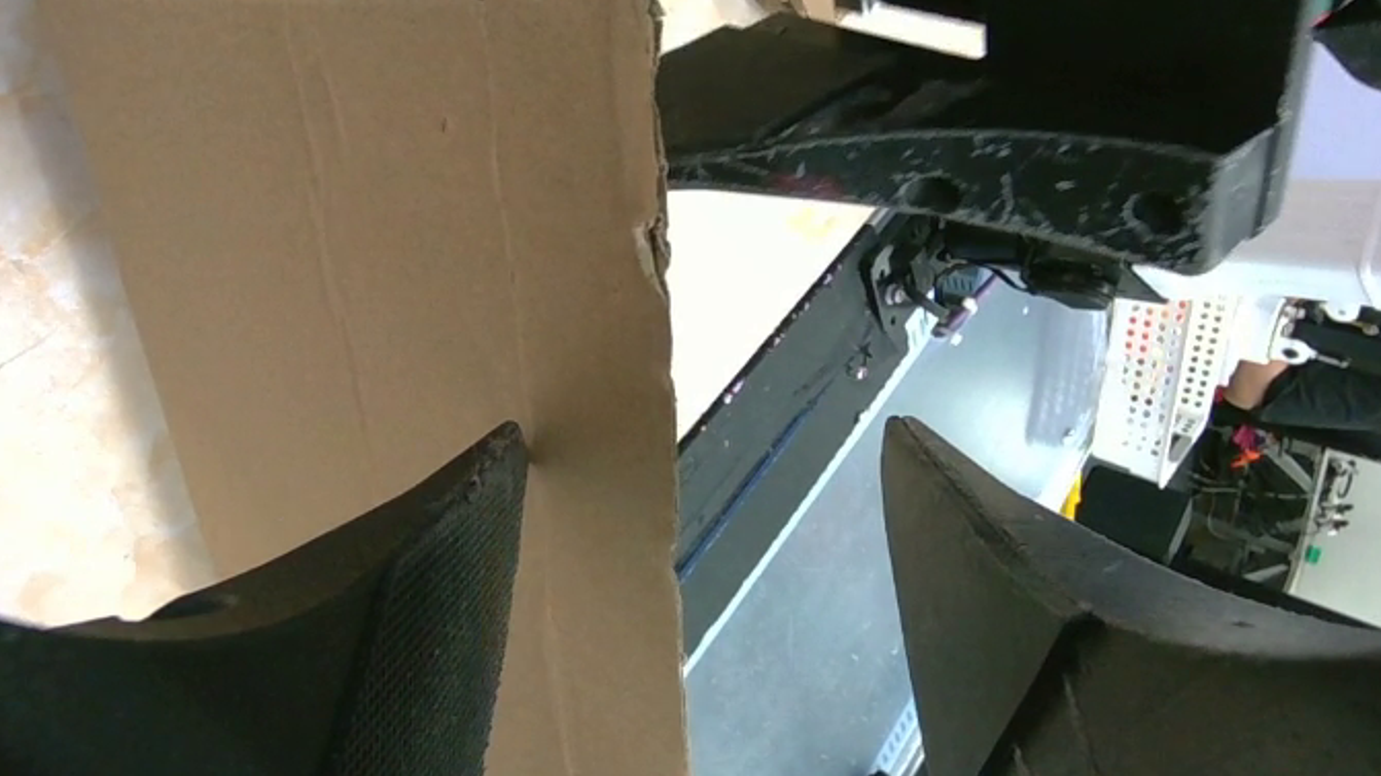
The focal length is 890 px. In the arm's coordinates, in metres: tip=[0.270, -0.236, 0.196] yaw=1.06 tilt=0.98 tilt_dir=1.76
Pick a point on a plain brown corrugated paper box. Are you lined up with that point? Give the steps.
Plain brown corrugated paper box: pixel (371, 138)
Where the gripper would land if lowered vertically: (251, 266)
Error right in the picture ≈ -0.025 m, ignoring height (the point only appears right of the landing spot because of the viewpoint)
Error up in the picture ≈ 0.048 m
Picture right, in the arm's axes = (cos(yaw), sin(yaw)) = (cos(1.06), sin(1.06)) = (0.489, 0.872)
Picture up, in the arm's axes = (-sin(yaw), cos(yaw)) = (-0.872, 0.489)
Move = error right × picture right + error up × picture up = -0.025 × (0.489, 0.872) + 0.048 × (-0.872, 0.489) = (-0.054, 0.002) m
Goal = tip + move = (0.270, -0.236) + (-0.054, 0.002) = (0.216, -0.234) m
Distance to move = √((-0.054)² + 0.002²) = 0.054 m
Lined up (within 0.02 m)? 0.054 ≥ 0.02, so no
